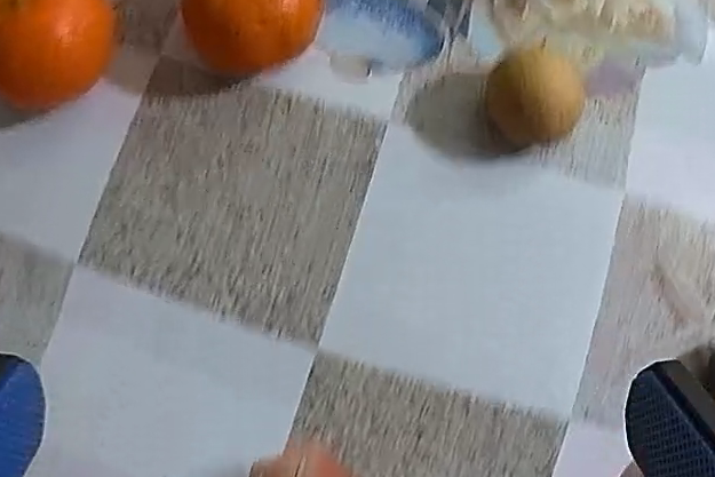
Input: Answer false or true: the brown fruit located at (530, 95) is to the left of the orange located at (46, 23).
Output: False
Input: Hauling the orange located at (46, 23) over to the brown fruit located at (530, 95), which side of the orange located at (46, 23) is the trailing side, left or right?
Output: Left
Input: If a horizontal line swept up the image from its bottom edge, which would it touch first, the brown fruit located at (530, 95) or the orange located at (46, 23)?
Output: The brown fruit
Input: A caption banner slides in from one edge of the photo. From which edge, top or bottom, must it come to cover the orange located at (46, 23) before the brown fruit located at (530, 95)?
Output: Top
